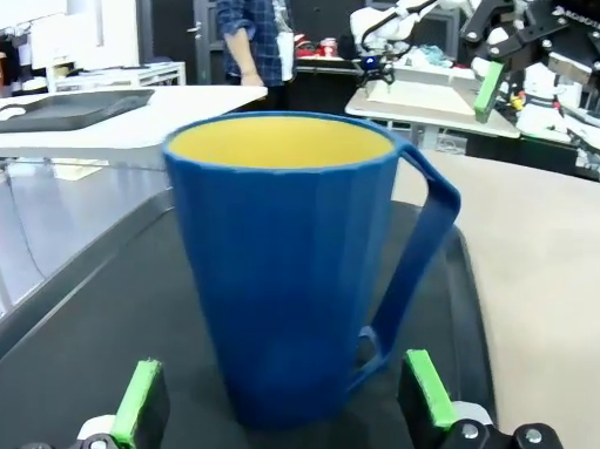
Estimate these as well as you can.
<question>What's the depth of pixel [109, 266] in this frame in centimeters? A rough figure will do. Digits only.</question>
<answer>28</answer>
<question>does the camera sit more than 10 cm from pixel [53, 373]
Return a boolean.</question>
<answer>True</answer>
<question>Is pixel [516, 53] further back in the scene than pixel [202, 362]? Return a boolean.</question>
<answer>True</answer>
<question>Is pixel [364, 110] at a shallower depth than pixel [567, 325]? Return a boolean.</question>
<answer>False</answer>
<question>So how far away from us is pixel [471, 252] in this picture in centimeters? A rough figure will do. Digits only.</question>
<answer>32</answer>
